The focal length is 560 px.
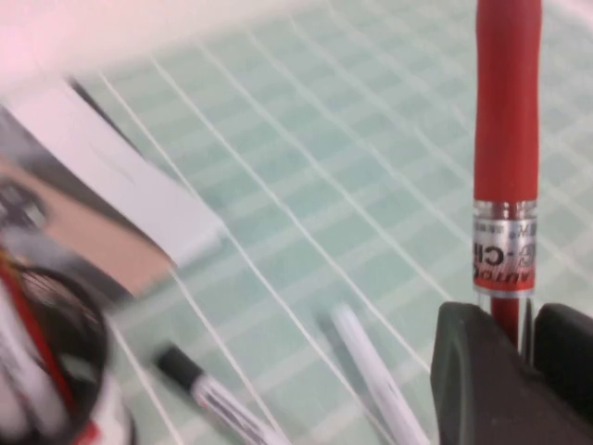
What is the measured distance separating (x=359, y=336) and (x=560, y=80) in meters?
0.363

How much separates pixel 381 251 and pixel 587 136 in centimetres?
23.7

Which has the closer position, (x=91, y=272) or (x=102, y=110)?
(x=91, y=272)

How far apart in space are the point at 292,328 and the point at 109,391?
129 mm

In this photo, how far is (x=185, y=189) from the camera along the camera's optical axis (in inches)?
16.06

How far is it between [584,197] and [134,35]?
1.282 feet

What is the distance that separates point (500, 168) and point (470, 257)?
307 millimetres

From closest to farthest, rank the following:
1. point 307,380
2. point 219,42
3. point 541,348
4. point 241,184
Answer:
point 541,348
point 307,380
point 241,184
point 219,42

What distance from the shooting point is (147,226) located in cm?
37.6

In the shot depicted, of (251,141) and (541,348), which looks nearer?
(541,348)

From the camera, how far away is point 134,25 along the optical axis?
47.7cm

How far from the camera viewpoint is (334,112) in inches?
19.16

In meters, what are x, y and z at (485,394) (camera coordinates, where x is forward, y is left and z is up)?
(0.075, -0.026, -0.022)

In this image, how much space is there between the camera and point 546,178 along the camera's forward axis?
45.1 centimetres

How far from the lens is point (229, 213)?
0.403m

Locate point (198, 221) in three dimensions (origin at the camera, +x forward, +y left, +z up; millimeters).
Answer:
(382, 62, 6)

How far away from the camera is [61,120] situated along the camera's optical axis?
44.1cm

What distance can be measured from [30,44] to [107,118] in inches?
3.10

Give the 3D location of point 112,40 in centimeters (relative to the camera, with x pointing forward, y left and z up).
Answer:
(47.6, 14.9, 15.9)

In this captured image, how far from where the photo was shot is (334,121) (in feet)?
1.570

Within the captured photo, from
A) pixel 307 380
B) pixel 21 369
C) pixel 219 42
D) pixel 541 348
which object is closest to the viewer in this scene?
pixel 541 348

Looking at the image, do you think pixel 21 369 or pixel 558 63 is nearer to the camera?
pixel 21 369

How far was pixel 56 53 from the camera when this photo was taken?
1.496 ft
